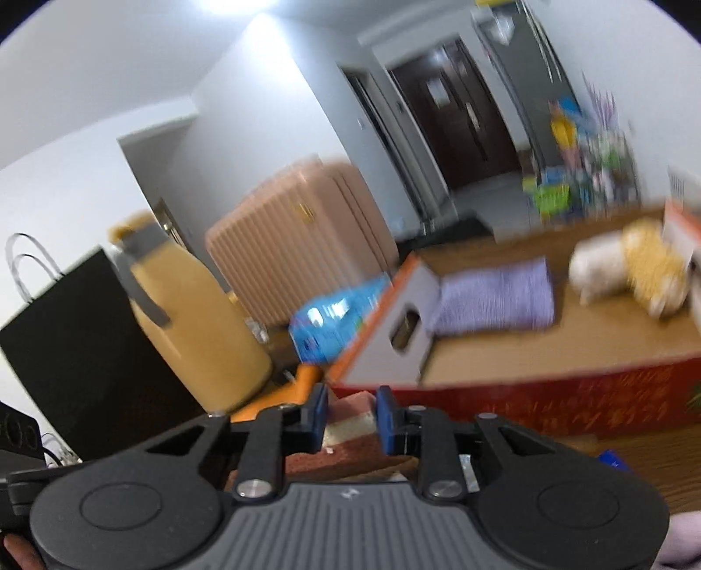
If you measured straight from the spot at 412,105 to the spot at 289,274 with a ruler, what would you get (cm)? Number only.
443.1

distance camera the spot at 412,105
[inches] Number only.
148.5

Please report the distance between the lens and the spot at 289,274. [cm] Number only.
52.9

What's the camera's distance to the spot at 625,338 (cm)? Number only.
20.4

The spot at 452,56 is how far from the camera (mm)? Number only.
3103

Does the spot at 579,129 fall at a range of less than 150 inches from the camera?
yep

